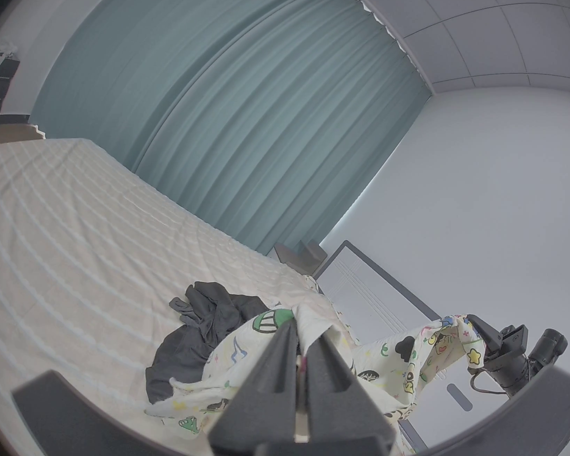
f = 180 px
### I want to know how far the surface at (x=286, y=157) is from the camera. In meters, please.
1.374 m.

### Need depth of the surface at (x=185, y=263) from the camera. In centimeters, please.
65.1 cm.

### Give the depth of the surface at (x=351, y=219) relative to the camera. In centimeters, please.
158.3 cm.

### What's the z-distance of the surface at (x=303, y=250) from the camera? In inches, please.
67.6 in.

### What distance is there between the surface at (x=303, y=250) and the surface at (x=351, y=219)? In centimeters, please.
53.5 cm.

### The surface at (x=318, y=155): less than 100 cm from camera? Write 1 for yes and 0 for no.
0

